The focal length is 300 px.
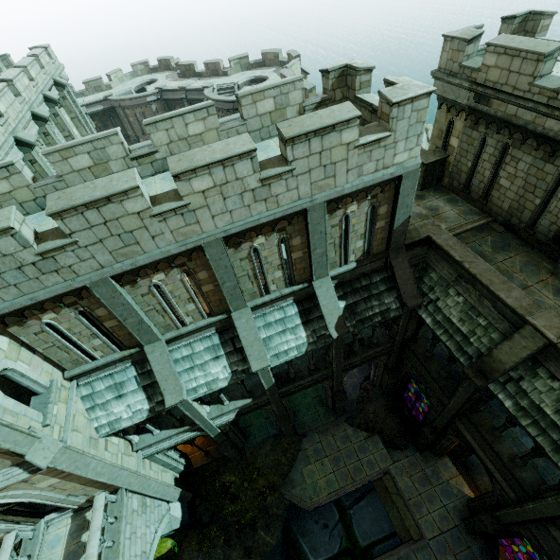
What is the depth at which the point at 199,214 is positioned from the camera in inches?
305

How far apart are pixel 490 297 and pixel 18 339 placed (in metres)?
15.2

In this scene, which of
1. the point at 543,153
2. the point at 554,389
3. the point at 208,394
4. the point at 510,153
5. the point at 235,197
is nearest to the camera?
the point at 235,197

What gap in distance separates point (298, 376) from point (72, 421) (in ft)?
28.4

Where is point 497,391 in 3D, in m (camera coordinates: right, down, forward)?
(7.11, 3.63, 10.17)

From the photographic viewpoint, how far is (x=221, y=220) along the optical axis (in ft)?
26.6

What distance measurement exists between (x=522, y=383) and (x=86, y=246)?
517 inches

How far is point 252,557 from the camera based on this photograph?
15181mm

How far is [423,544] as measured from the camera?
14538mm

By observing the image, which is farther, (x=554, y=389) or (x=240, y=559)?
(x=240, y=559)

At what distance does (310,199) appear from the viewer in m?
8.65

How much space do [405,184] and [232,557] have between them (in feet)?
61.3

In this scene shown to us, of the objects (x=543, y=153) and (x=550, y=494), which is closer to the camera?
(x=550, y=494)

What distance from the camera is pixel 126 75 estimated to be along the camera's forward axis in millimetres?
38153

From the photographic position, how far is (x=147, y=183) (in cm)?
971

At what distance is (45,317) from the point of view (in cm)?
852

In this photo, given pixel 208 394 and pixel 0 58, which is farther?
pixel 0 58

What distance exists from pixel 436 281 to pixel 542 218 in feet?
13.6

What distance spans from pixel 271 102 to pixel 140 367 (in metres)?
10.3

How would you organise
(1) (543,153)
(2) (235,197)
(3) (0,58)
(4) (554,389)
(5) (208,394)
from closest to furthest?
(2) (235,197), (4) (554,389), (1) (543,153), (5) (208,394), (3) (0,58)

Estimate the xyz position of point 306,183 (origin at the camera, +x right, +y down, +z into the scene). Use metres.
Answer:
(0.73, -2.65, 8.27)

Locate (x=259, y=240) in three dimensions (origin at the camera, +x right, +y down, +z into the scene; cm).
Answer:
(-64, -123, 934)

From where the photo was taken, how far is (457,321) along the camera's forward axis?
11321 mm
